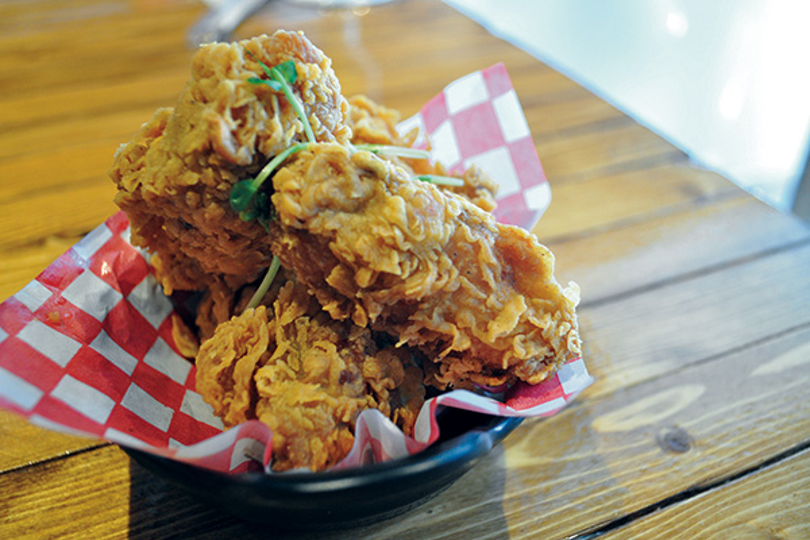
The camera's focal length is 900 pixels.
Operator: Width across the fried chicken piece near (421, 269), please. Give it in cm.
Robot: 4.4 cm
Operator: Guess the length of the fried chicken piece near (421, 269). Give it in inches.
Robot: 4.0 in
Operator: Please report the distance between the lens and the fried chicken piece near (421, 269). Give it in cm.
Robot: 25.4 cm
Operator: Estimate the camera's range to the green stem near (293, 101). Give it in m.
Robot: 0.256 m
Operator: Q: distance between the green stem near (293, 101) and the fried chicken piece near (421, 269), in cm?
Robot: 6.0 cm
